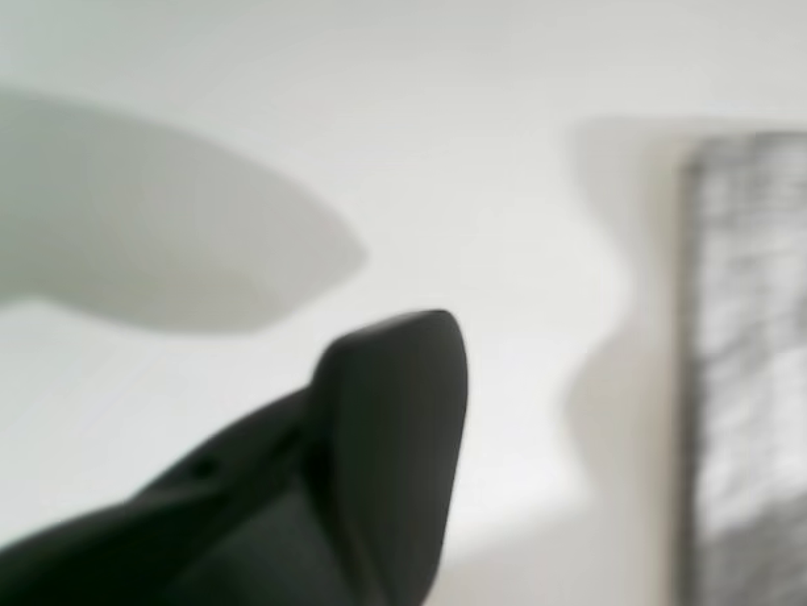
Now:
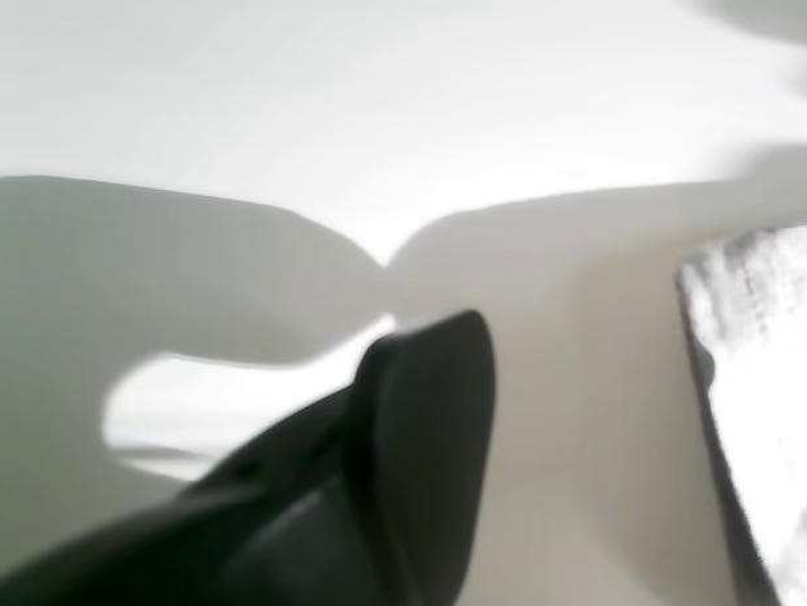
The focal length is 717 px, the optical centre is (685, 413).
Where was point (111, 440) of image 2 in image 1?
out of view
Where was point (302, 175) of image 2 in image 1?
out of view
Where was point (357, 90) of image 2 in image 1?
out of view
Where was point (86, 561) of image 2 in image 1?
on the gripper
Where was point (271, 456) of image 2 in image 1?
on the gripper
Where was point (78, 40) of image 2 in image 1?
out of view
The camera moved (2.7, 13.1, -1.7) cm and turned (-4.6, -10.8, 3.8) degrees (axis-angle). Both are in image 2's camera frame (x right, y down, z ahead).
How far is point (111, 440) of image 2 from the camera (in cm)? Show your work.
In image 1: out of view, so can't triangulate
Estimated depth ≈ 20.0 cm
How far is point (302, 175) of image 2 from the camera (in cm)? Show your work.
In image 1: out of view, so can't triangulate
Estimated depth ≈ 19.2 cm
